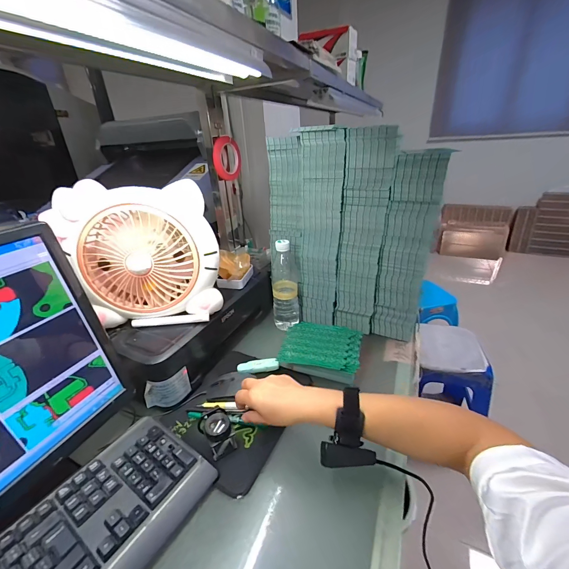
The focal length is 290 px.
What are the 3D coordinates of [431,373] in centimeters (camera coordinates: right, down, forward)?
(50.1, 30.3, 99.0)

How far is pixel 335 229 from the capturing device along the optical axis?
625 mm

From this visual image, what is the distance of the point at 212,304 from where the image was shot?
22.54 inches

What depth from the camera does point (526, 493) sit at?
240mm

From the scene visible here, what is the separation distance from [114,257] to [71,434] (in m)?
0.277

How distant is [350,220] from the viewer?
0.610 metres

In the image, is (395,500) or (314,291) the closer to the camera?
(395,500)

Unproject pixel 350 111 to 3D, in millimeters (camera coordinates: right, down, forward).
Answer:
(368, -970, 1624)

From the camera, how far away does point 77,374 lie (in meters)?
0.410

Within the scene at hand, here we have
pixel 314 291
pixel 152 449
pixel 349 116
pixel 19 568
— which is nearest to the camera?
pixel 19 568

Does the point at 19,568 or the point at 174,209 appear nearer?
the point at 19,568

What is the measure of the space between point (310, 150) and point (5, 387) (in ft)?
1.937

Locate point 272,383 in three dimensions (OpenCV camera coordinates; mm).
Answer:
(-19, 150, 437)

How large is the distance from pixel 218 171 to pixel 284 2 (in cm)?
160.0

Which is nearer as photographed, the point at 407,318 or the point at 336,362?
the point at 336,362

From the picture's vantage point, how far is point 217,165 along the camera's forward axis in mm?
814

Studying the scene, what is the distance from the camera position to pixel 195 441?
18.57 inches

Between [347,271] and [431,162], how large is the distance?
26.3 centimetres

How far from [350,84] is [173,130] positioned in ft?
4.868

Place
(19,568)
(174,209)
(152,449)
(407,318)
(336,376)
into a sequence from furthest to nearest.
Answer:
(407,318), (336,376), (174,209), (152,449), (19,568)

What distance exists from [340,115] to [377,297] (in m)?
1.419

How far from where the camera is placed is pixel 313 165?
0.587 metres

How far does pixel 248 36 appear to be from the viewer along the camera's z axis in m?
0.425
